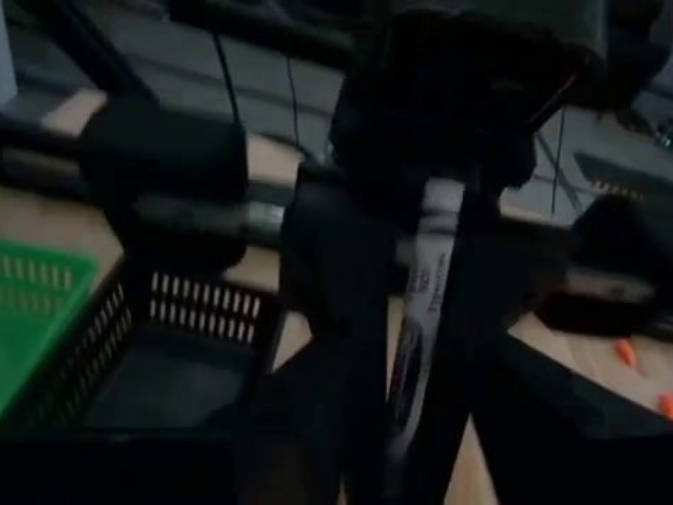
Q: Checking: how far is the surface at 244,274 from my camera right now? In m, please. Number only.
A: 0.387
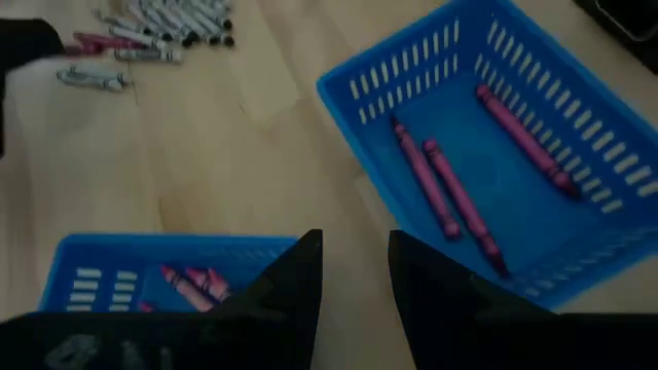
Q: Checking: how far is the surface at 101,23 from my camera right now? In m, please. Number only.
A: 0.336
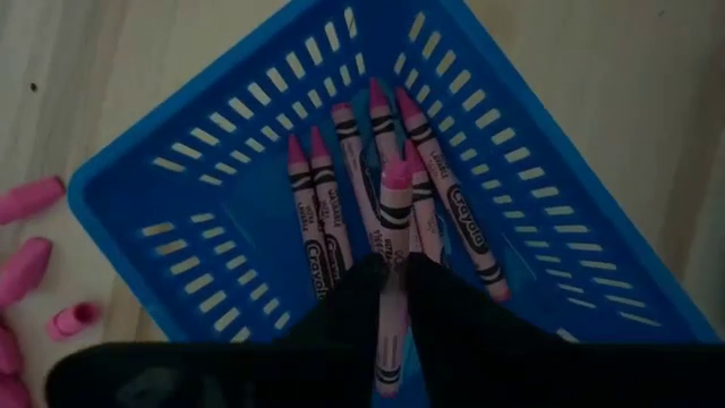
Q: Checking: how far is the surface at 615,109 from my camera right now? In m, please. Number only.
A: 0.150
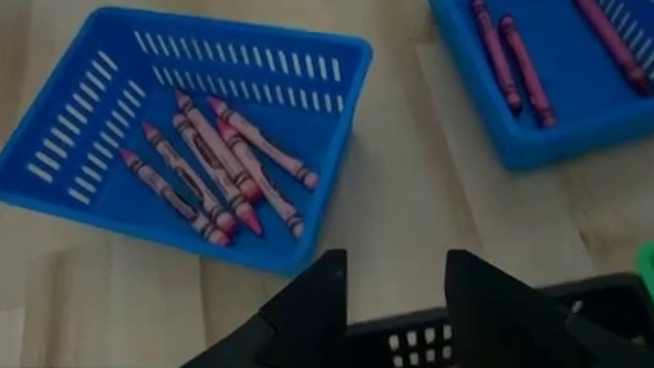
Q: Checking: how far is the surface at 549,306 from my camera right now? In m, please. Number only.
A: 0.075
